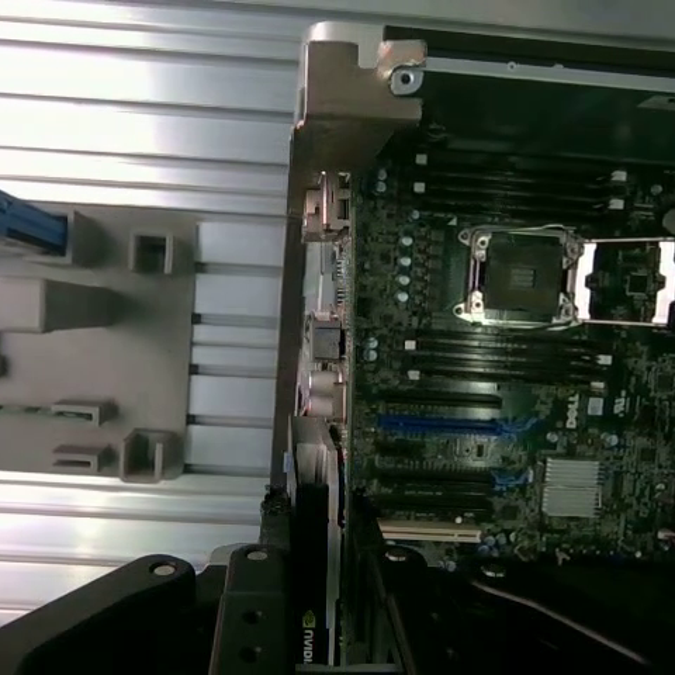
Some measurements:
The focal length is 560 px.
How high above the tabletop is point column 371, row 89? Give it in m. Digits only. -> 0.318
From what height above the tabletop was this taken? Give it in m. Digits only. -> 0.433
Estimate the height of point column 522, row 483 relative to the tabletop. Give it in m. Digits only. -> 0.015
